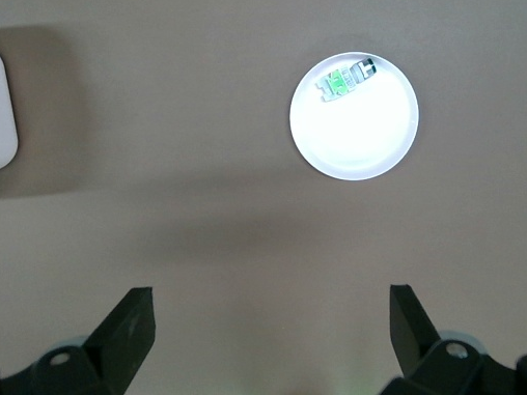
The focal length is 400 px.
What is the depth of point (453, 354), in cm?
10.2
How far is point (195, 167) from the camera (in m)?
0.613
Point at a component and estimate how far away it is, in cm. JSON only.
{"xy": [339, 83], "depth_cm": 55.9}
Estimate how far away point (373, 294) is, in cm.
62.7
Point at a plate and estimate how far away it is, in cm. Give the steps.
Location: (363, 131)
Edge pixels: (289, 116), (418, 116)
Span in pixels = 418 - 289 = 129 px
Real span ~ 18.5 cm
Distance from the camera = focal length * real span / span in pixels = 400 * 18.5 / 129 = 57.4 cm
